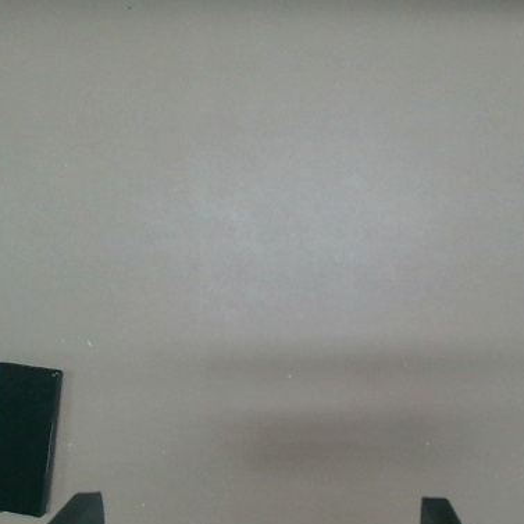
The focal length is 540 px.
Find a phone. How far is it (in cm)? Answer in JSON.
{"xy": [20, 438], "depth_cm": 55.8}
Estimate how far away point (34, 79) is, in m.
0.545
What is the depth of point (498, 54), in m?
0.537
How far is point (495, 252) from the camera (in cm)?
55.0
